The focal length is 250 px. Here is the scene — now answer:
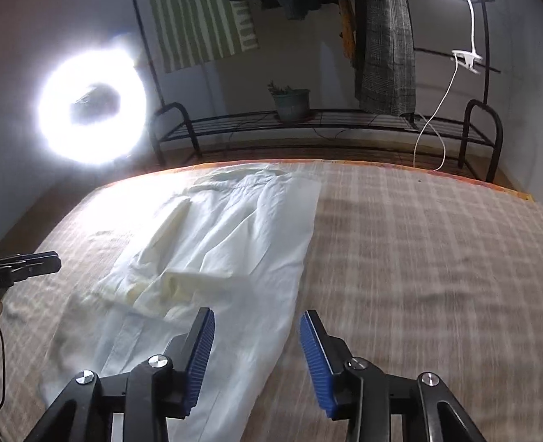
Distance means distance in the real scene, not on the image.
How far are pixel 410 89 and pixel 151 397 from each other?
918 mm

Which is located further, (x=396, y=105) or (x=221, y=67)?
(x=221, y=67)

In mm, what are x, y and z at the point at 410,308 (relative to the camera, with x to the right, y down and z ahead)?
(129, 75, 193)

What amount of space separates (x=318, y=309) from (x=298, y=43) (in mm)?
1292

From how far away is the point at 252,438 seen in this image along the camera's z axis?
134mm

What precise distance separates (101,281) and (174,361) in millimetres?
287

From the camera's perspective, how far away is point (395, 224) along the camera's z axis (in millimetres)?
279

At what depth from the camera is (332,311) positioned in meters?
0.212

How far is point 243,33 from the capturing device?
755 mm

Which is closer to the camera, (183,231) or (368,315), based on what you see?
(368,315)

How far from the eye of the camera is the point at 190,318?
220 mm

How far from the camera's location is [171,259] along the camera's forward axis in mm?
282

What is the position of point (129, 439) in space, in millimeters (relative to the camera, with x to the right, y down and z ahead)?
(-34, 53, 36)

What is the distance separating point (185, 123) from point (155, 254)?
1126 mm

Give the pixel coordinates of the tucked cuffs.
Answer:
(178, 283)

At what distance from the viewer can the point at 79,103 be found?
1.412 ft

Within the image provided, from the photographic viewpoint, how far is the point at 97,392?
52mm

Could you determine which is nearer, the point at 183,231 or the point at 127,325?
the point at 127,325
